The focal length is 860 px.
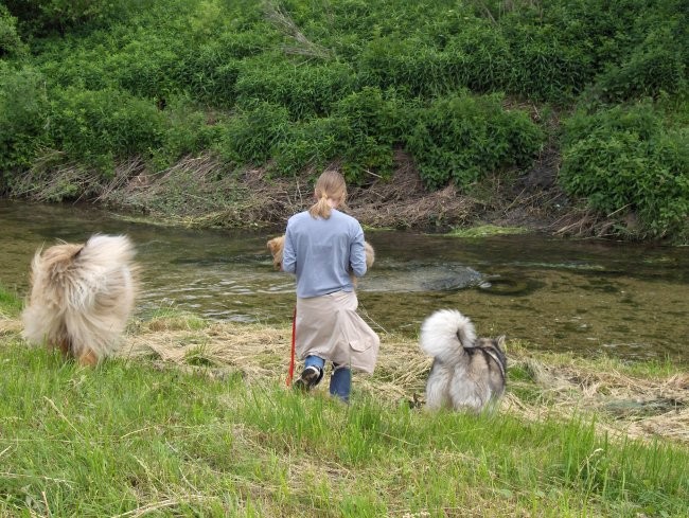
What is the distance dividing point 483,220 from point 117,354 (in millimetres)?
12279

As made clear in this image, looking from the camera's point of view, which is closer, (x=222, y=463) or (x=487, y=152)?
(x=222, y=463)

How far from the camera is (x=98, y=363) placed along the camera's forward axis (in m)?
6.44

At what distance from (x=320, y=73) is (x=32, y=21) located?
39.3 ft

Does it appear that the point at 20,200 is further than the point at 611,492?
Yes

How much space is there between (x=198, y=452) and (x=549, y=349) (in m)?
6.74

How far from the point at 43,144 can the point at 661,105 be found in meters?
15.2

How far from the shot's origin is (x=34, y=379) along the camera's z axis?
5395 mm

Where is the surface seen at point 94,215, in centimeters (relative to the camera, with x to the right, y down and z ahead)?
(-581, -101, 1998)

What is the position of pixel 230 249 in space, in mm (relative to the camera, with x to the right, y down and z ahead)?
(-2205, -185, 16609)

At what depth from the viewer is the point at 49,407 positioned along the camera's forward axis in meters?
4.88

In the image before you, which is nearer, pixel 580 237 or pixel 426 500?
pixel 426 500

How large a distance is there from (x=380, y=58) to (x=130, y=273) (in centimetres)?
1516

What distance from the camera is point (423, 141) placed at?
749 inches

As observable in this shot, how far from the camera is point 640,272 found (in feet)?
47.0

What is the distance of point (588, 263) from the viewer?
1497 centimetres

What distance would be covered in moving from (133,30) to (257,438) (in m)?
25.8

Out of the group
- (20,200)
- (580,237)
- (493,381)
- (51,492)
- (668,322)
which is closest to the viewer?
(51,492)

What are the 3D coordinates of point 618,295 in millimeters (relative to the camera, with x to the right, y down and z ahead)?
(4107, 540, 12867)

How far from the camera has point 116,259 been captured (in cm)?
660

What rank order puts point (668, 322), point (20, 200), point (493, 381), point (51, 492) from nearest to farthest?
point (51, 492) < point (493, 381) < point (668, 322) < point (20, 200)

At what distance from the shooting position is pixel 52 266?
6.50 meters

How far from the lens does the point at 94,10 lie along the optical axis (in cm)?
2798
